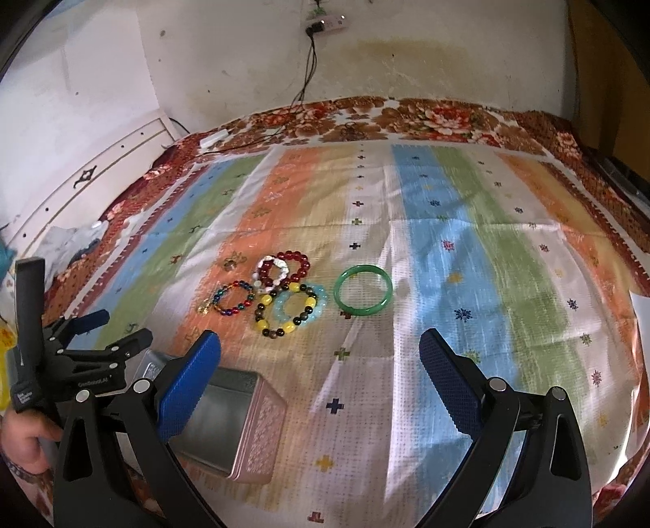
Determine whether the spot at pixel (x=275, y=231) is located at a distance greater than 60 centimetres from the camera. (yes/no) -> no
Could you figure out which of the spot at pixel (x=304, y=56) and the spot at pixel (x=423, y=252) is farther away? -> the spot at pixel (x=304, y=56)
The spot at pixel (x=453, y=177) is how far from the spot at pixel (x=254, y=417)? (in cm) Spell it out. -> fifty-seven centimetres
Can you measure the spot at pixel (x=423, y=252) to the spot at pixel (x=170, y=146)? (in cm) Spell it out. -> one hundred twenty-nine centimetres
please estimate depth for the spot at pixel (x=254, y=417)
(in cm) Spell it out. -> fifteen centimetres
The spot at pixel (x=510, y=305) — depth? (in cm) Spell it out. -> twenty-five centimetres
